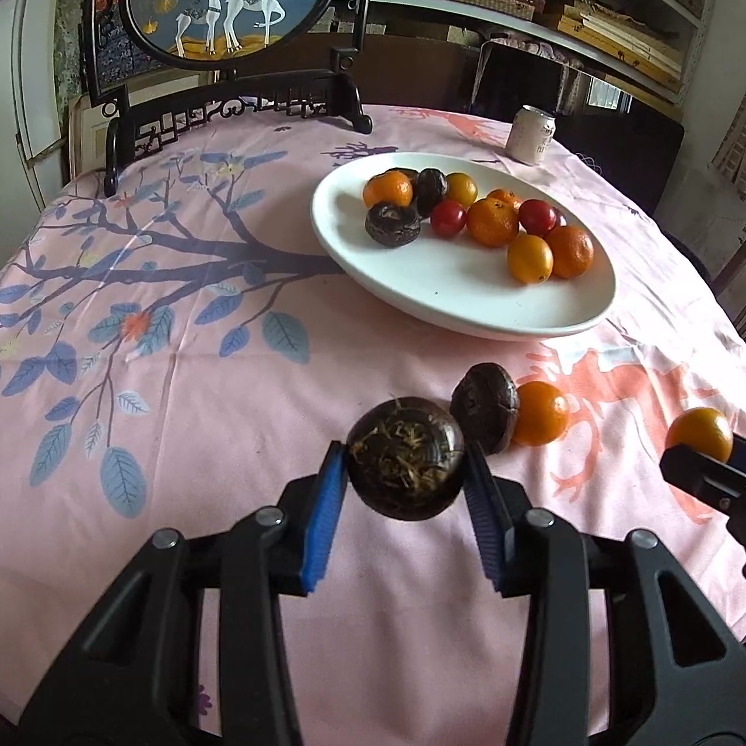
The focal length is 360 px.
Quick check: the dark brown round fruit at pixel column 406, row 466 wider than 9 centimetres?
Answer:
No.
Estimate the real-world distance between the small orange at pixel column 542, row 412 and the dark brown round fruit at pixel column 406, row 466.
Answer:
95 millimetres.
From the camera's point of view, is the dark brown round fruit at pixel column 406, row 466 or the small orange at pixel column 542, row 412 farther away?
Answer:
The small orange.
